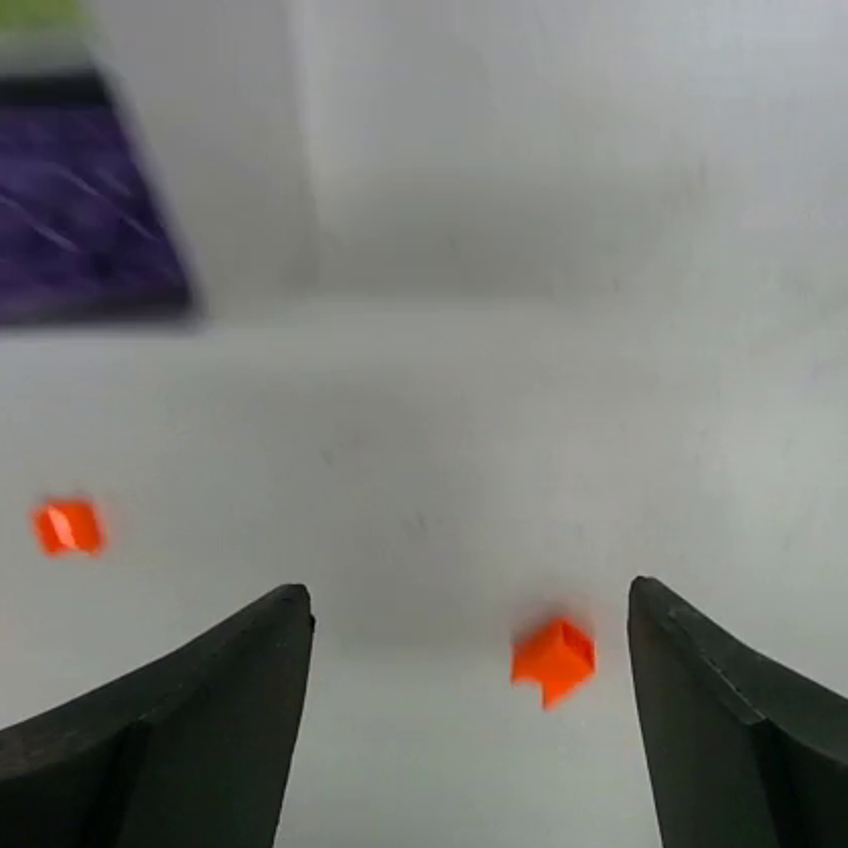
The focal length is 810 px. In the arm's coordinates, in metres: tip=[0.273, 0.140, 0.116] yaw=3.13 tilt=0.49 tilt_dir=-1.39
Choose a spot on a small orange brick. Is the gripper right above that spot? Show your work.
Small orange brick: at (67, 526)
Going straight down, the gripper lands at: (511, 439)
Offset right in the picture ≈ -0.142 m
Offset up in the picture ≈ -0.031 m
Picture right, in the arm's axes = (cos(yaw), sin(yaw)) = (cos(3.13), sin(3.13)) = (-1.000, 0.012)
Picture up, in the arm's axes = (-sin(yaw), cos(yaw)) = (-0.012, -1.000)
Move = offset right × picture right + offset up × picture up = -0.142 × (-1.000, 0.012) + (-0.031) × (-0.012, -1.000) = (0.142, 0.029) m
Target = tip + move = (0.273, 0.140) + (0.142, 0.029) = (0.415, 0.169) m
Distance to move = √(0.142² + 0.029²) = 0.145 m
Lined up (within 0.02 m)? 0.145 ≥ 0.02, so no
